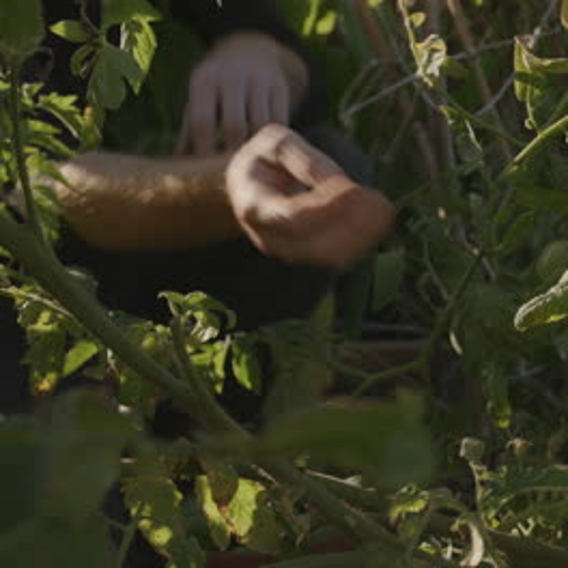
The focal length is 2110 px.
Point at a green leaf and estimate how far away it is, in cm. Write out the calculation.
Position in the image: (358, 439)
Edges: (267, 429), (431, 448)
Apparent size = √((431 - 267)² + (448 - 429)²) = 165 px
True size ≈ 6.9 cm
Distance = focal length · true size / apparent size = 2110 · 6.9 / 165 = 88.2 cm
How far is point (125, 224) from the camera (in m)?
1.771
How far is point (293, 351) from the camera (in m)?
2.311
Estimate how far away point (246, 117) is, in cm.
202.5
